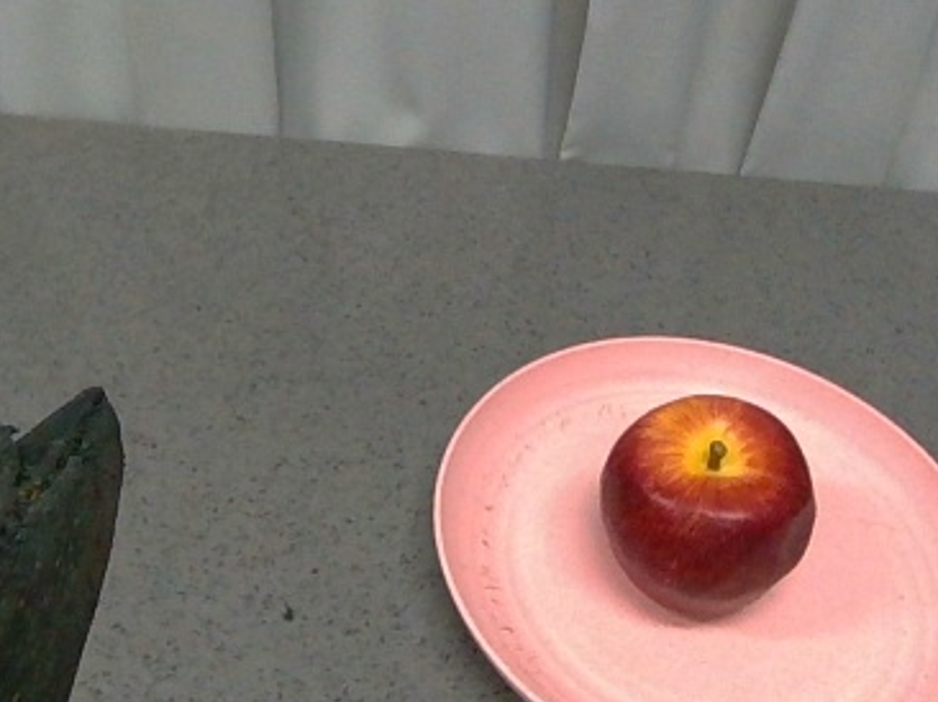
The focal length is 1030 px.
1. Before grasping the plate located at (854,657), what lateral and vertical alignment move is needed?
Right: 0.150 metres, down: 0.271 metres.
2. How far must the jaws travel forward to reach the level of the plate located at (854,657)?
0.179 metres.
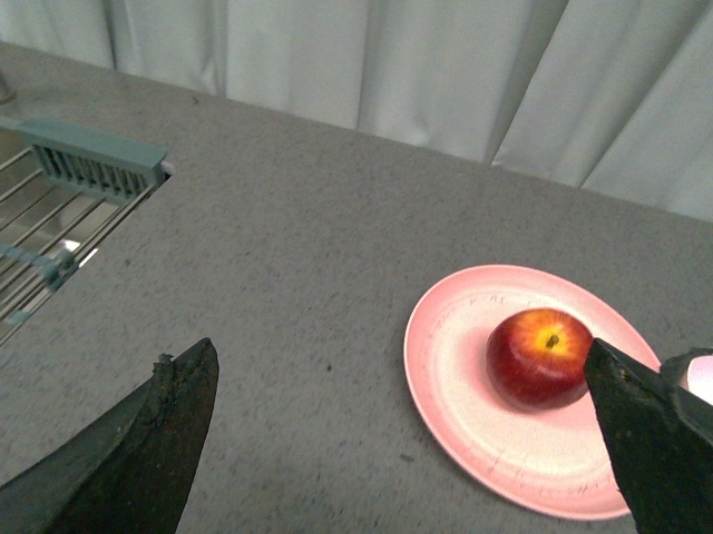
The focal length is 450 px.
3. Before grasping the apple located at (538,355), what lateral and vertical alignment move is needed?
Right: 0.123 metres, down: 0.145 metres.
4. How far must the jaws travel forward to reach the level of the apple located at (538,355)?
0.169 metres.
